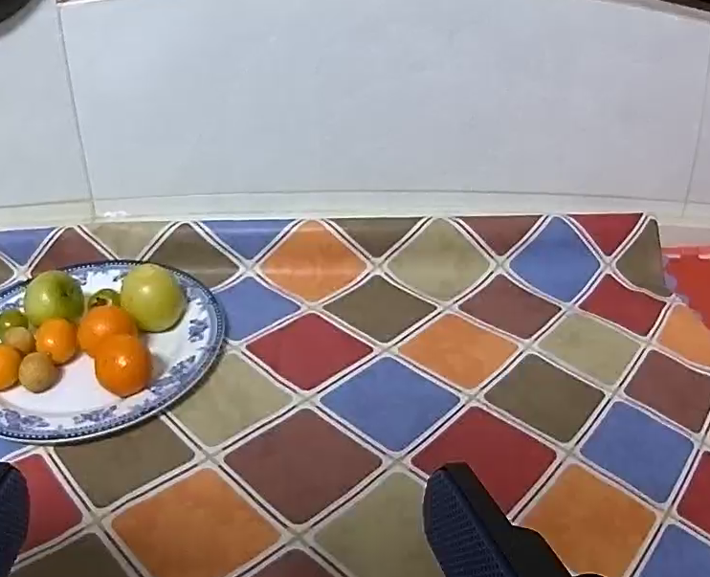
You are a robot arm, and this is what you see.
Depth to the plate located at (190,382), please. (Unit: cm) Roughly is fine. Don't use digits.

Thirty-seven centimetres.

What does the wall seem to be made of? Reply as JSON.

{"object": "wall", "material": "ceramic tile"}

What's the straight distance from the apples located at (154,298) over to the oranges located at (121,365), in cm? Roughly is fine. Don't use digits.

Seven centimetres.

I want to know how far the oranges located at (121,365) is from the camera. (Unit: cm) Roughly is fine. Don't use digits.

Thirty-five centimetres.

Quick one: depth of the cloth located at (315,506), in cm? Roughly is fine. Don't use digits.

Thirty-one centimetres.

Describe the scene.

A white plate with a blue patterned rim sits at the left, holding green apples, oranges and some smaller round fruits. It rests on a covering with diamonds in red, orange, blue, brown and green, in front of a pale tiled wall. Dark gripper fingers show at the bottom of the view, and something red is at the right edge.

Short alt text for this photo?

Plate of fruit on a colourful diamond-patterned surface

